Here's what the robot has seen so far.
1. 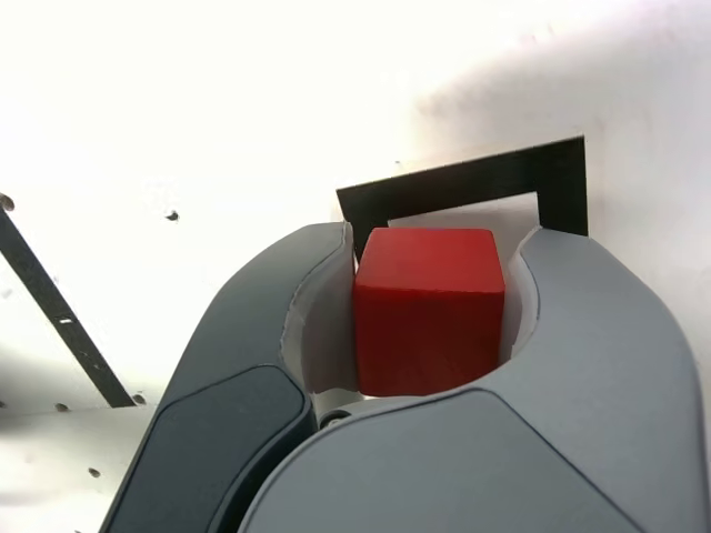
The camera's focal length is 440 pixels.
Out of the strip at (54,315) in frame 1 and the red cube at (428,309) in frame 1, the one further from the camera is the strip.
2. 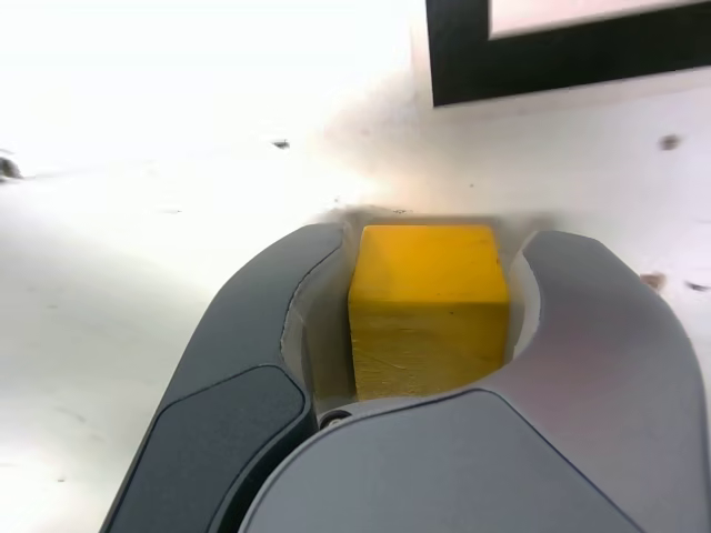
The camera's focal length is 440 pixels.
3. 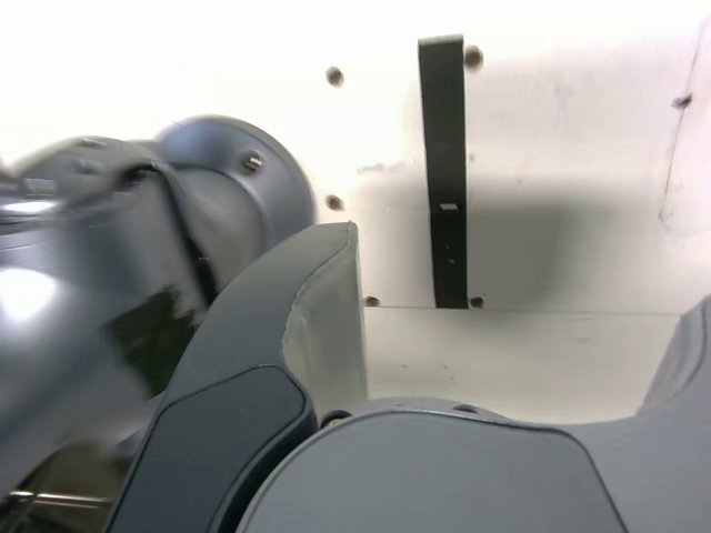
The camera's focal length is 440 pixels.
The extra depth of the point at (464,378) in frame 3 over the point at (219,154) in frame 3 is 7.1cm.
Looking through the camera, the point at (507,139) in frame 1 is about 16.4cm away.
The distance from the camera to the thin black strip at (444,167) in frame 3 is 22.1cm.
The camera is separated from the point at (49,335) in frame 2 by 21.4cm.
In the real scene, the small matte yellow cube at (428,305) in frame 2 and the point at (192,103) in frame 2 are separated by 10.5cm, point to point.
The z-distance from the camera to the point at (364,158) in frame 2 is 15.1cm.
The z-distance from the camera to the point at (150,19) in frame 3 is 21.2cm.
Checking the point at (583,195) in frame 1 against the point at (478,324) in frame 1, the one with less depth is the point at (478,324) in frame 1.
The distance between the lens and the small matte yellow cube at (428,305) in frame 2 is 11.1cm.
